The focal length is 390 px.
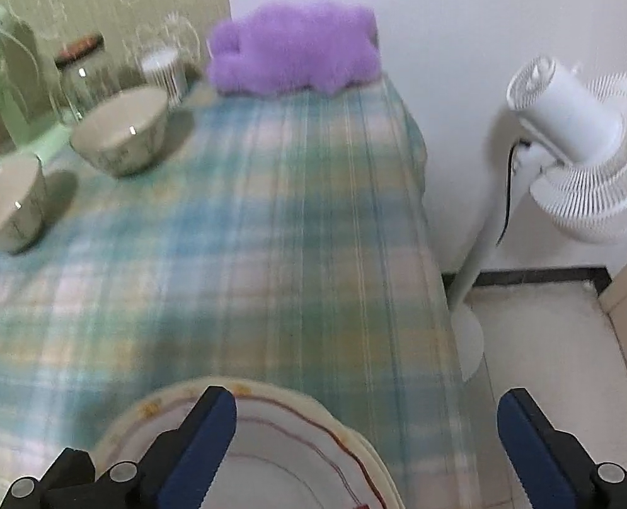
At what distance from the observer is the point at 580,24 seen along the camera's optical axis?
440mm

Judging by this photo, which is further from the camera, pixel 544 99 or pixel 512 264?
pixel 512 264

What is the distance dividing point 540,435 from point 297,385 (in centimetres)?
20.8

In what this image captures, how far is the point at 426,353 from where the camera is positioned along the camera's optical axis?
273 millimetres

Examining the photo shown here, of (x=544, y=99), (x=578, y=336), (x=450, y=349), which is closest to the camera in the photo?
(x=450, y=349)

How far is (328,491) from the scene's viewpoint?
0.605 feet

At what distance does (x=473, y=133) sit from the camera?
65.7 centimetres

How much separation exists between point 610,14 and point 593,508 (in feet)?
2.36

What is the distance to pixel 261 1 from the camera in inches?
18.42

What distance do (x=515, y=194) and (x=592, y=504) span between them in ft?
1.91

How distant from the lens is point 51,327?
31.1 cm

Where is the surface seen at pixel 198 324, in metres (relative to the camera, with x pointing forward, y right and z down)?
(0.302, -0.094, 0.055)

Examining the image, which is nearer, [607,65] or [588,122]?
[588,122]

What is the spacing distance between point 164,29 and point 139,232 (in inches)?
13.52

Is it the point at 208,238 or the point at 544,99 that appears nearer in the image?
the point at 208,238

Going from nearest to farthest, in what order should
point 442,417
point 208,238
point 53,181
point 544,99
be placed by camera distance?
point 442,417 < point 208,238 < point 544,99 < point 53,181

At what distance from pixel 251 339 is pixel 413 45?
0.49 meters

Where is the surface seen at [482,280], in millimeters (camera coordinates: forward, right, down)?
(1086, 504, 74)

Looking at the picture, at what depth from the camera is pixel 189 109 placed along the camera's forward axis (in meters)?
0.50

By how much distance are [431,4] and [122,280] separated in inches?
20.98

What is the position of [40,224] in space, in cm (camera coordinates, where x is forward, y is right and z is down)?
(37.6, -32.5, -4.3)

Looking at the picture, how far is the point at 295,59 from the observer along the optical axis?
45.2 cm

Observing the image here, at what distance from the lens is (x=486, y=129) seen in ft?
2.11
